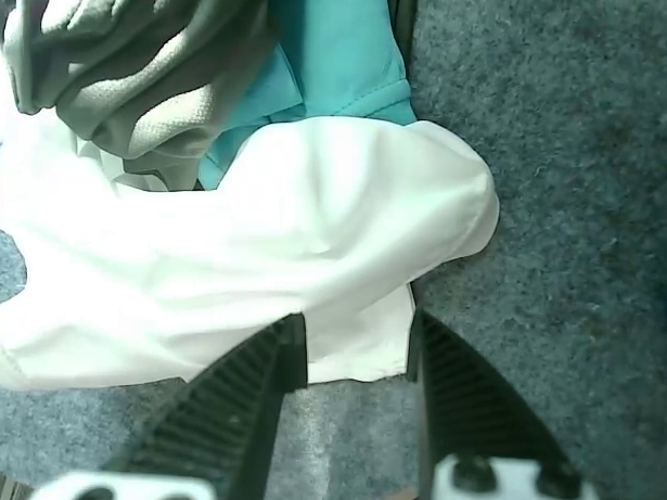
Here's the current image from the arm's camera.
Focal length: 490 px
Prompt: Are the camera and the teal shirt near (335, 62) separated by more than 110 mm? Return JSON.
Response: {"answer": true}

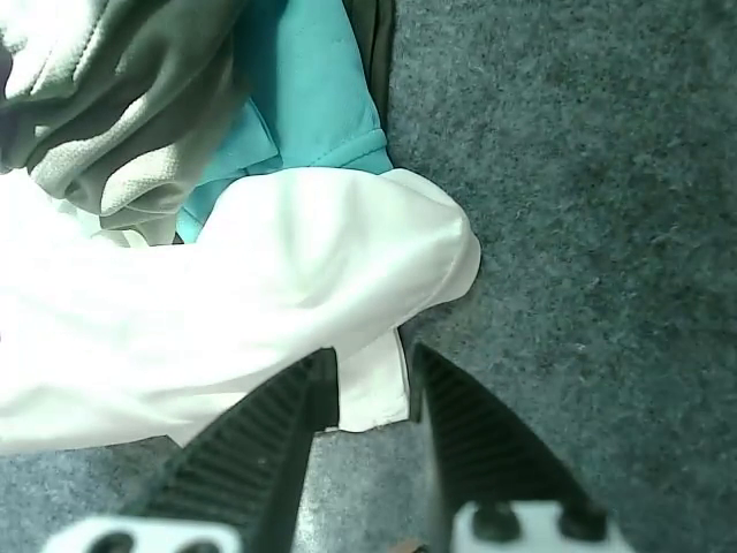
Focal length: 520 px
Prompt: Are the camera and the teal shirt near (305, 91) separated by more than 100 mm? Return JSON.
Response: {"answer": true}

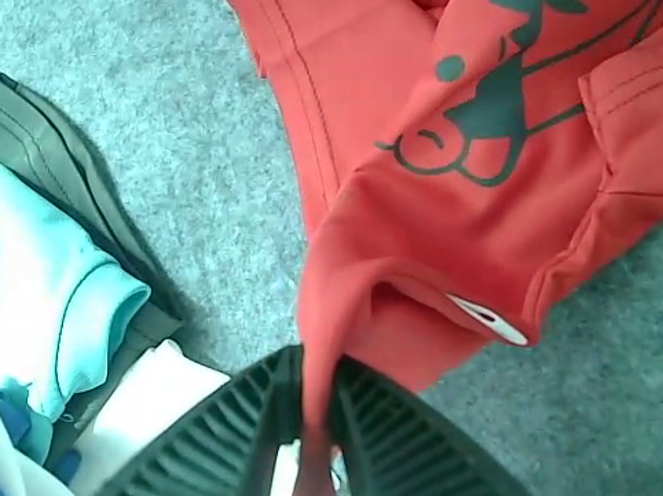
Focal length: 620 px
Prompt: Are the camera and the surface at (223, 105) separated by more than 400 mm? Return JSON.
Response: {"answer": false}

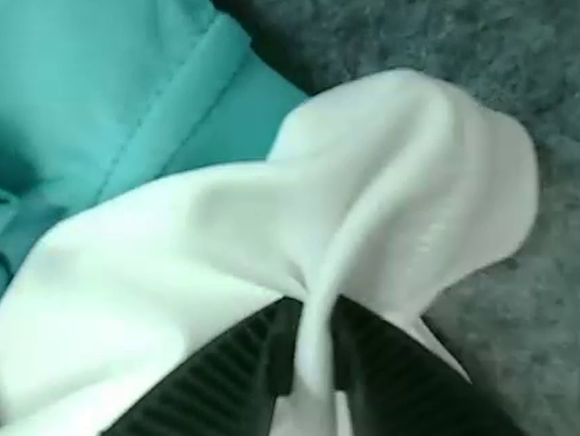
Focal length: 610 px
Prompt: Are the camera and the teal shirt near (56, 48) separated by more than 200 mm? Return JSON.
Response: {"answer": false}

